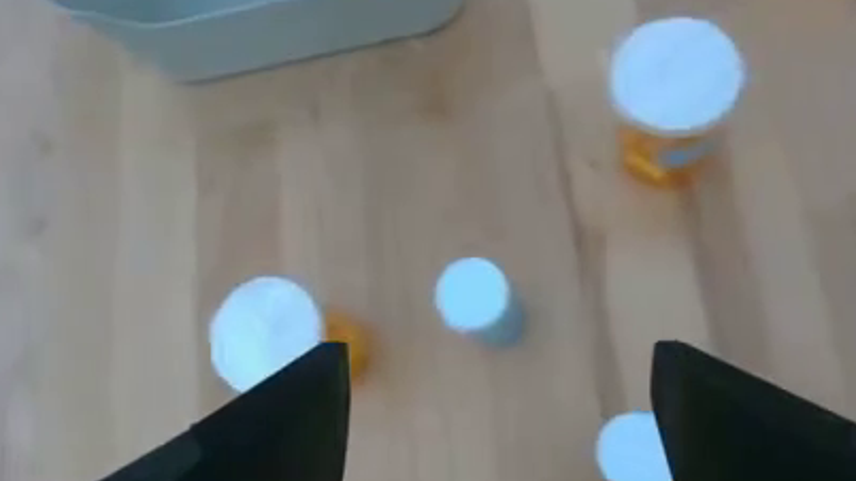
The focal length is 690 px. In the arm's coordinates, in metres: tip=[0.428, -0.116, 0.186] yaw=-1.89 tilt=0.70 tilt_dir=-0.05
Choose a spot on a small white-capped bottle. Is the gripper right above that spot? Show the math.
Small white-capped bottle: pixel (633, 456)
Where the gripper would land: (568, 441)
Gap right in the image ≈ 0.024 m
Gap up in the image ≈ -0.009 m
Image right, in the arm's axes = (cos(yaw), sin(yaw)) = (cos(-1.89), sin(-1.89)) = (-0.314, -0.949)
Image up, in the arm's axes = (-sin(yaw), cos(yaw)) = (0.949, -0.314)
Move = gap right × image right + gap up × image up = 0.024 × (-0.314, -0.949) + (-0.009) × (0.949, -0.314) = (-0.016, -0.020) m
Goal = tip + move = (0.428, -0.116) + (-0.016, -0.020) = (0.412, -0.136) m
Length of the move = √((-0.016)² + (-0.020)²) = 0.026 m
Lined up (within 0.02 m)? 0.026 ≥ 0.02, so no
